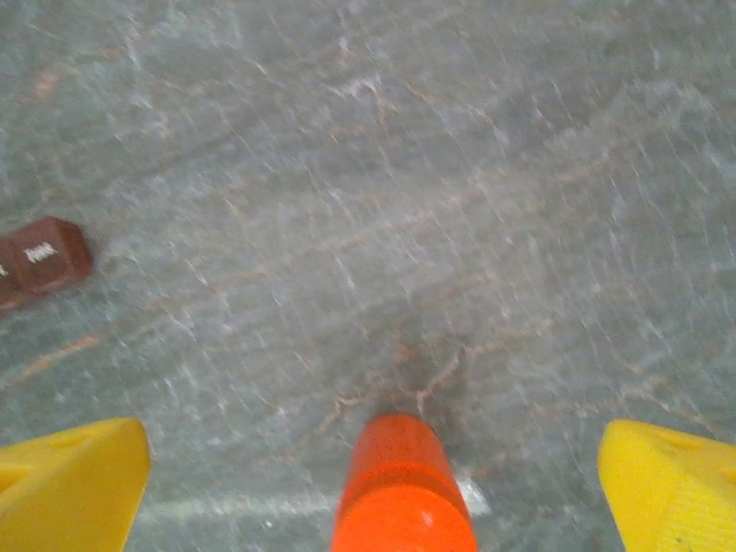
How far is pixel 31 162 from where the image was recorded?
28.5 cm

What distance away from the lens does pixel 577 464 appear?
9.86 inches

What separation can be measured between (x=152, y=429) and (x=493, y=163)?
25.8 cm

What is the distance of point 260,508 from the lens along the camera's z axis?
258 mm

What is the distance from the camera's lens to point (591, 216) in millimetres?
262

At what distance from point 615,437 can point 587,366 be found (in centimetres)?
18.3

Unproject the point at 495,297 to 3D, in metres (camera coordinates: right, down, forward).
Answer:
(0.071, 0.015, 0.261)

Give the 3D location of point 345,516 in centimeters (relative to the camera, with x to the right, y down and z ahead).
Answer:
(-0.9, 8.3, 15.2)

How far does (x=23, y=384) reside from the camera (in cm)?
27.2

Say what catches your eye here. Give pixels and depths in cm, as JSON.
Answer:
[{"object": "orange bottle", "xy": [403, 496], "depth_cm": 15.1}]

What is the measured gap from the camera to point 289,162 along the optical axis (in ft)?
0.903

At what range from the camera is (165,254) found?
275 millimetres

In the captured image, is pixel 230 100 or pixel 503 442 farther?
pixel 230 100

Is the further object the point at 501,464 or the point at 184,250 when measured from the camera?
the point at 184,250

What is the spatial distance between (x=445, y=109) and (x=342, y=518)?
22.6 cm

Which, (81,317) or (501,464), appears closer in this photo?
(501,464)

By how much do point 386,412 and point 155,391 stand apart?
0.455 feet

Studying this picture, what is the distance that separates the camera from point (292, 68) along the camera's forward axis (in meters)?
0.281
